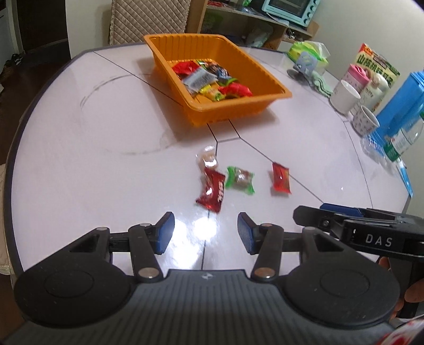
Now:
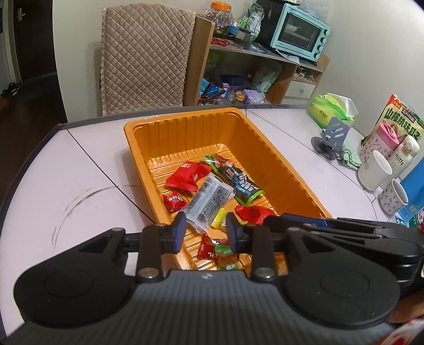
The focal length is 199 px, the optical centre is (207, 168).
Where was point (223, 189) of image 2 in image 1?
[209, 74]
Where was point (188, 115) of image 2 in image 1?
[186, 34]
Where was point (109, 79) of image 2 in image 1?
[117, 33]
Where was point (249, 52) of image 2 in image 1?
[241, 12]
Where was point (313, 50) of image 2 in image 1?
[303, 16]
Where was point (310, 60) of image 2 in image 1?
[301, 25]
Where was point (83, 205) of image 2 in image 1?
[107, 84]
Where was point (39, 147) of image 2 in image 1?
[70, 61]
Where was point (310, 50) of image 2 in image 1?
[300, 16]
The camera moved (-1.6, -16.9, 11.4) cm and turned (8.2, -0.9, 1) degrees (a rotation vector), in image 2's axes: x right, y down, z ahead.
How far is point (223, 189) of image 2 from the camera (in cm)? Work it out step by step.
Same point in image 1: (209, 74)
Lens distortion: too large to triangulate
Depth ≈ 29.0 cm
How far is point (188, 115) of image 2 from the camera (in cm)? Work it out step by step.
Same point in image 1: (186, 34)
Lens distortion: too large to triangulate
Depth ≈ 31.9 cm
